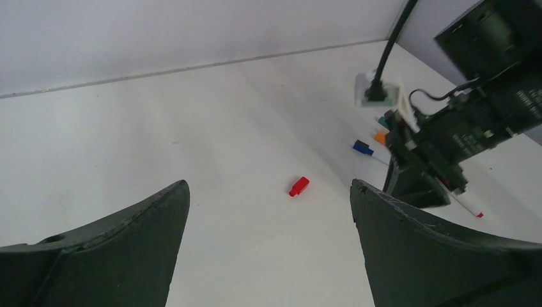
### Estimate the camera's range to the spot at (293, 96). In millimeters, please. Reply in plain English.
The depth at the spot at (293, 96) is 529 millimeters.

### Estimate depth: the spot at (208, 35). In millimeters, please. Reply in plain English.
From where the picture was taken, the spot at (208, 35) is about 532 millimeters away.

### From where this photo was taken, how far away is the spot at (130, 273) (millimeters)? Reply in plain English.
The camera sees the spot at (130, 273) at a depth of 88 millimeters.

